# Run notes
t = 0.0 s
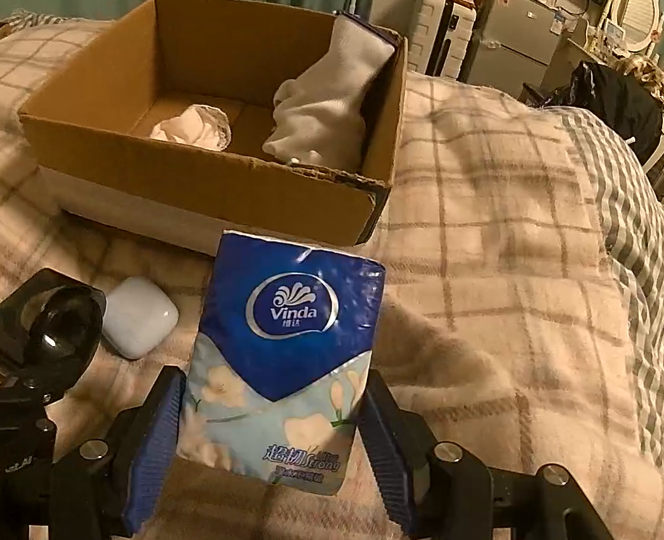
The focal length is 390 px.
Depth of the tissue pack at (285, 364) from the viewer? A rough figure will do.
4 in
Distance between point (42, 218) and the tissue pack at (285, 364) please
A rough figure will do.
9 in
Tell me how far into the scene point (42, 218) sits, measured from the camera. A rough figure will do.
8 in
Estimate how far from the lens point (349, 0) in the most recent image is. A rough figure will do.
73 in
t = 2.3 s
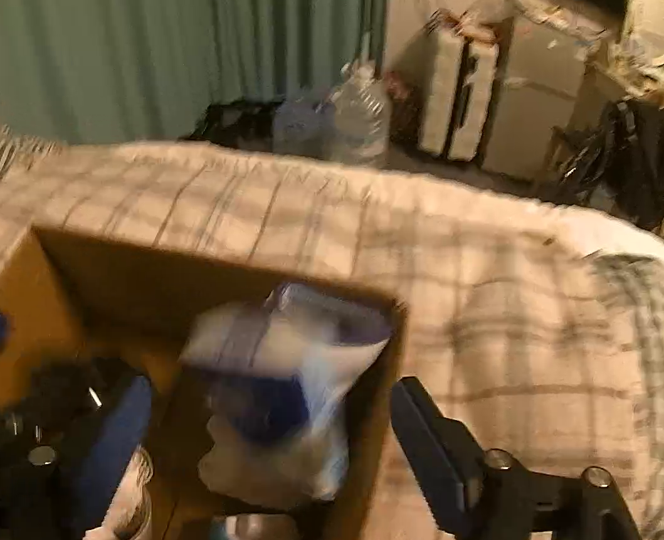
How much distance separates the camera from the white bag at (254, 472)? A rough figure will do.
7 in
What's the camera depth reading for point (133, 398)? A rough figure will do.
4 in
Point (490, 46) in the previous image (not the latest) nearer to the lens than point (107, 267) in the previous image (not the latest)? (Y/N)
N
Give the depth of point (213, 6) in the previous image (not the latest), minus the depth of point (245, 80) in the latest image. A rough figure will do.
-70 in
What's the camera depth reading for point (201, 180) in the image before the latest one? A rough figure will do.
7 in
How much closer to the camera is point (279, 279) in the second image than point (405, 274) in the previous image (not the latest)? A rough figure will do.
3 in
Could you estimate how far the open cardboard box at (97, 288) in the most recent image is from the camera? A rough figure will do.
9 in
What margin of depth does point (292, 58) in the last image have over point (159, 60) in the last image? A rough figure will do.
23 in
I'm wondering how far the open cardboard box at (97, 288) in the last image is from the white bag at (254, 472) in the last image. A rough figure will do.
6 in
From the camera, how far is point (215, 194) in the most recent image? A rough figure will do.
15 in
